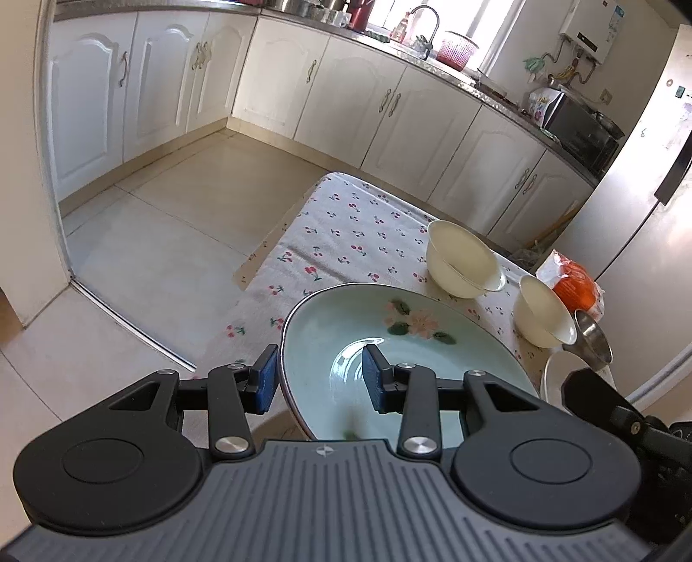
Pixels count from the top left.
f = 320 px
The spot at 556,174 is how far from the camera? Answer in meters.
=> I'd estimate 1.241 m.
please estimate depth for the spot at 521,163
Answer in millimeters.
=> 1288 mm from the camera.
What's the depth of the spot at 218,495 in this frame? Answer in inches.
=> I'd estimate 1.7 in.
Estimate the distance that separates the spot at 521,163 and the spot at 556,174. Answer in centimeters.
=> It comes to 20.0 cm.
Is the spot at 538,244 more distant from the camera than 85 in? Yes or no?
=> No
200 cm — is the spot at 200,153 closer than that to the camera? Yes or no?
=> Yes
